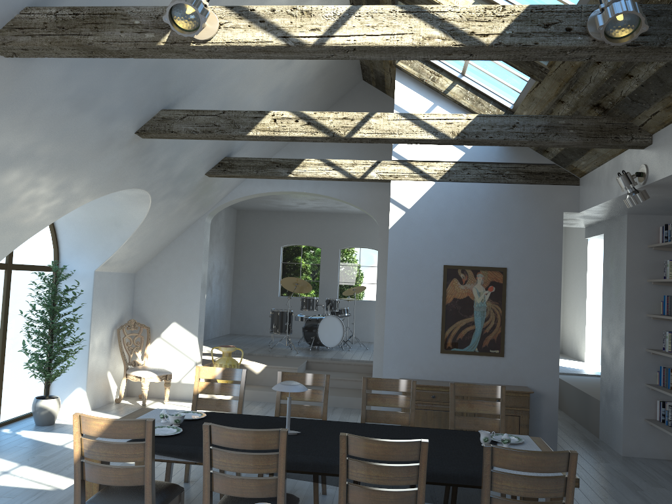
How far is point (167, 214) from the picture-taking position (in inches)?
299

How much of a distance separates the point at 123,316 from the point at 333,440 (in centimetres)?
539

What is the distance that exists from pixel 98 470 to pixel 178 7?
8.30ft

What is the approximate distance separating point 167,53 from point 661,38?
8.88 feet

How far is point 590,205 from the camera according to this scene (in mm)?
6423

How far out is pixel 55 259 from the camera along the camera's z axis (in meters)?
7.54

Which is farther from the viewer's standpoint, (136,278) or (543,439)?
(136,278)

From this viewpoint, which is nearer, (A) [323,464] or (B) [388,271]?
(A) [323,464]

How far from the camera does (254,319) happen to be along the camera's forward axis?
13690 mm

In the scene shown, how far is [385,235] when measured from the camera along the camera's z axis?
27.3ft

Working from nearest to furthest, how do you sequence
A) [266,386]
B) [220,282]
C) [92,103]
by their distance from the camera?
1. [92,103]
2. [266,386]
3. [220,282]

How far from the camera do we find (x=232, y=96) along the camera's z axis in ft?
20.1

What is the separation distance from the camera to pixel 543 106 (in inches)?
223

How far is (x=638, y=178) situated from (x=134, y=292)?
6.80 metres

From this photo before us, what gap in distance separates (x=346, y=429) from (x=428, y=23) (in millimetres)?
2779

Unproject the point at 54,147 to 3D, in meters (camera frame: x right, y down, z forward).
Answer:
(-2.29, -0.85, 4.74)

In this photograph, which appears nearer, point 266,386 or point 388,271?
point 388,271

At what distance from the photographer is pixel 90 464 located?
10.6ft

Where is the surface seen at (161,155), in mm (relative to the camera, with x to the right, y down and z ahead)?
(-1839, -1018, 6118)

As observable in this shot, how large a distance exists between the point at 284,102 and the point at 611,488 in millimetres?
5476

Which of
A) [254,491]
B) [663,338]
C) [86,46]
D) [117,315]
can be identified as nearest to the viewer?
[254,491]

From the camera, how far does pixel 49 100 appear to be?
422 centimetres

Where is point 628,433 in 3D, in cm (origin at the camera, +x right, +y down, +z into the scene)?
(333, 207, 662)
